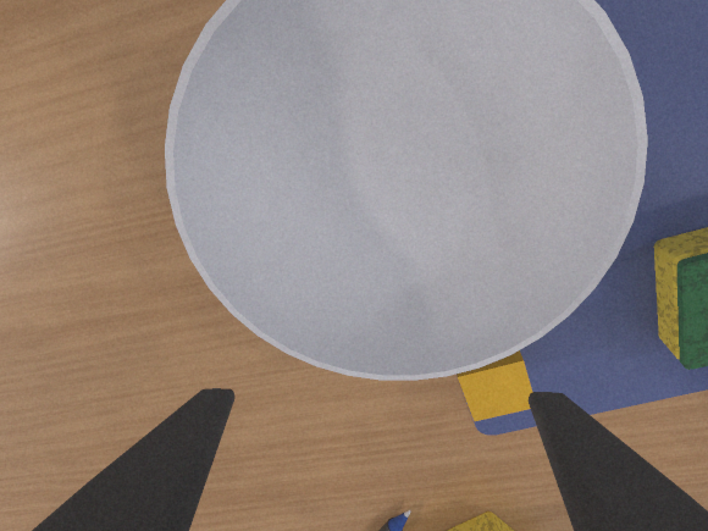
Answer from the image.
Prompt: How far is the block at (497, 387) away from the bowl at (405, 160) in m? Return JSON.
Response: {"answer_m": 0.116}

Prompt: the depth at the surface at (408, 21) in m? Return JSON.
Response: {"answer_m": 0.162}

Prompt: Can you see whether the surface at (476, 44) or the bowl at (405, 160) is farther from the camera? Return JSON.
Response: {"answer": "bowl at (405, 160)"}

